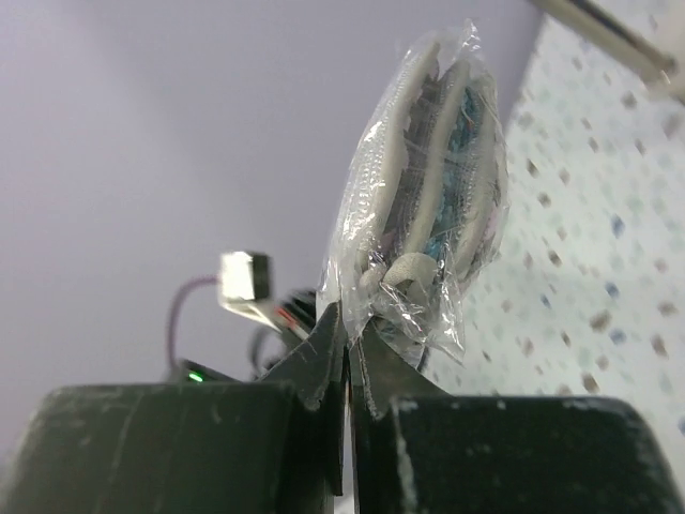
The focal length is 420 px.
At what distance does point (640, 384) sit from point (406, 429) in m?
0.464

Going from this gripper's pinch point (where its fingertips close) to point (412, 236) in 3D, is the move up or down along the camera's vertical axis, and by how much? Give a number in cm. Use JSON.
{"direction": "up", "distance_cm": 2.7}

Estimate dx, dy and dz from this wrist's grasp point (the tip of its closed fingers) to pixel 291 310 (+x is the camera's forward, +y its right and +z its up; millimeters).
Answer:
(174, -44, -18)

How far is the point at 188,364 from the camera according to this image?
311 mm

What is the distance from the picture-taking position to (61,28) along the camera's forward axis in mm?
526

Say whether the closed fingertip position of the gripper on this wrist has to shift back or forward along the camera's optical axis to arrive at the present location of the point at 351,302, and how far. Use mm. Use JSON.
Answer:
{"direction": "back", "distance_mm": 20}

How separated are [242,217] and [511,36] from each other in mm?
548

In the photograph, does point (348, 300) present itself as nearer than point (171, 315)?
Yes

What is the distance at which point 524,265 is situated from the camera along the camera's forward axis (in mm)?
572

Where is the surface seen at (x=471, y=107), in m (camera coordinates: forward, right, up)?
(0.152, 0.044, 0.057)

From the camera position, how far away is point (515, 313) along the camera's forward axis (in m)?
0.565

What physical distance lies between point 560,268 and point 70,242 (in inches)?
25.55

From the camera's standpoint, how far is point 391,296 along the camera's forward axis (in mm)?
127

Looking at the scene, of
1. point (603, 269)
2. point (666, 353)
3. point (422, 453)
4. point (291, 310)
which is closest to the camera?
point (422, 453)

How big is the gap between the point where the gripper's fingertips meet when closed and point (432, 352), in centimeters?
58.7

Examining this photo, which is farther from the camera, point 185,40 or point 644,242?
point 185,40

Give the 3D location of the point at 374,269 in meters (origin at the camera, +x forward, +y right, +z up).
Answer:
(0.129, 0.007, -0.002)

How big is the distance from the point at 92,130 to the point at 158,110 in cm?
8.9

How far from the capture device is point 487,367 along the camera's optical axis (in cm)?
58.3

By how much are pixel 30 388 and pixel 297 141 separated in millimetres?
522

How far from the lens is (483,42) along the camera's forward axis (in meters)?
0.701

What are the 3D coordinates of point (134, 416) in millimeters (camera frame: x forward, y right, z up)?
(32, -17, -12)

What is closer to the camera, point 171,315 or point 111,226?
point 111,226

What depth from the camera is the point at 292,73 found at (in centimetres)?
61.5

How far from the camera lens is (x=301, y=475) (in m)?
0.048

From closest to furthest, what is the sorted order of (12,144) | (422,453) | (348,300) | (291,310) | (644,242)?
(422,453) < (348,300) < (291,310) < (644,242) < (12,144)

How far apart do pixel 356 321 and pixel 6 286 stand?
0.643m
